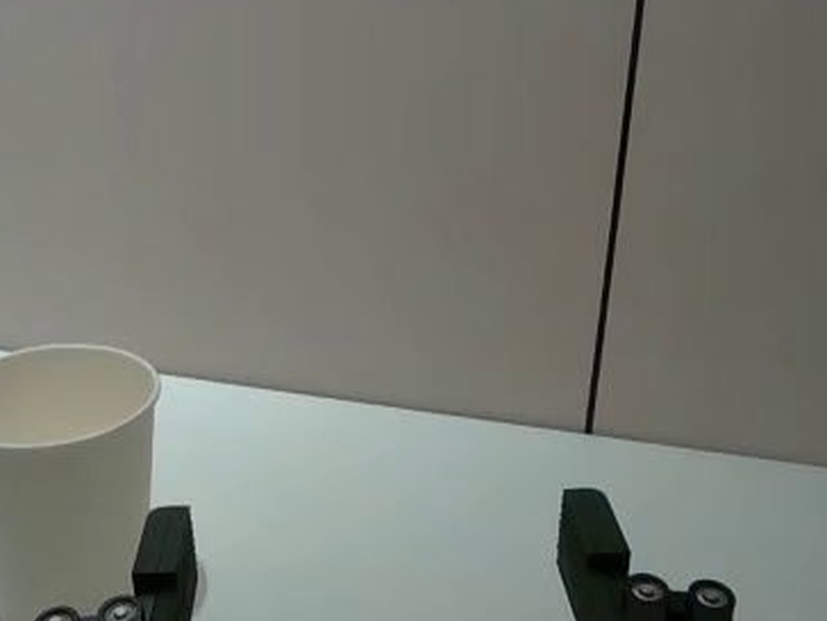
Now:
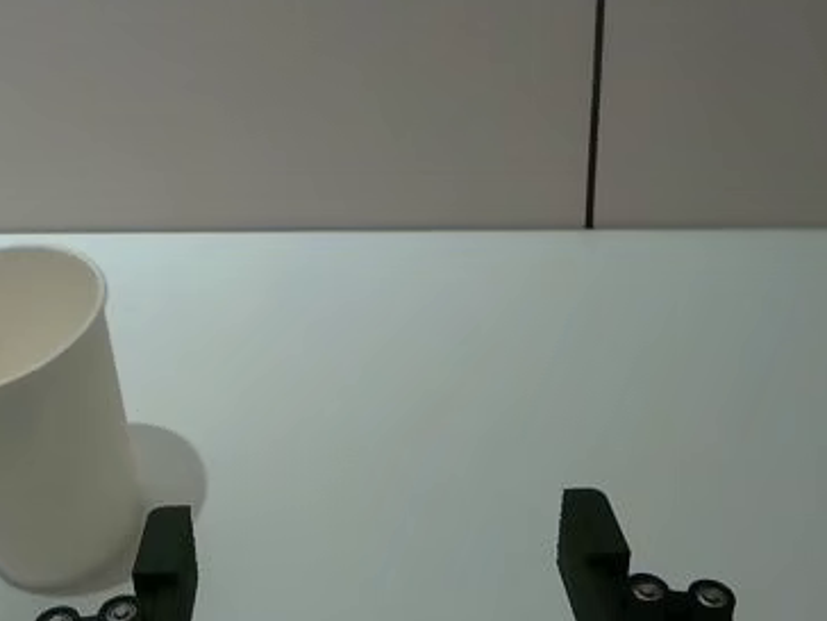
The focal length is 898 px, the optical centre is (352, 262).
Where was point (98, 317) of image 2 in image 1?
[149, 409]
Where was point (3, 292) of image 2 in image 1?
[72, 384]
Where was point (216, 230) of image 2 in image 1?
[255, 385]
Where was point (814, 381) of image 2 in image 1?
[777, 589]
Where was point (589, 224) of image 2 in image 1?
[588, 429]
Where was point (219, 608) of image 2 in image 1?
out of view
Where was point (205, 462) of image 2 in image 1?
[209, 575]
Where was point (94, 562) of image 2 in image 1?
out of view
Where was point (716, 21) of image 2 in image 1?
[711, 259]
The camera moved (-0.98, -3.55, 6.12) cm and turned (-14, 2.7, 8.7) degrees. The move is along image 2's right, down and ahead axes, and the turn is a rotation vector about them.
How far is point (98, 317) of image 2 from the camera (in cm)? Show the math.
Same point in image 1: (149, 409)
Lens distortion: small
Corrected for the turn = (149, 409) rotated by (14, -2.7, -8.7) degrees = (115, 221)
Shift in y = 221 - 317 = -96 px
Pixels from centre = 221 - 262 = -41 px
Depth = (focal length * move down - pixels from centre * move ahead) / shift = (898 * (-3.55) - (-41) * 6.12) / (-96) = (-3187.9 - (-250.92)) / (-96) = -2936.98 / (-96) = 30.6 cm
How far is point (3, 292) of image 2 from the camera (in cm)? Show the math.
Same point in image 1: (72, 384)
Lens distortion: small
Corrected for the turn = (72, 384) rotated by (14, -2.7, -8.7) degrees = (33, 209)
Shift in y = 209 - 292 = -83 px
Pixels from centre = 209 - 262 = -53 px
Depth = (focal length * move down - pixels from centre * move ahead) / shift = (898 * (-3.55) - (-53) * 6.12) / (-83) = (-3187.9 - (-324.36)) / (-83) = -2863.54 / (-83) = 34.5 cm
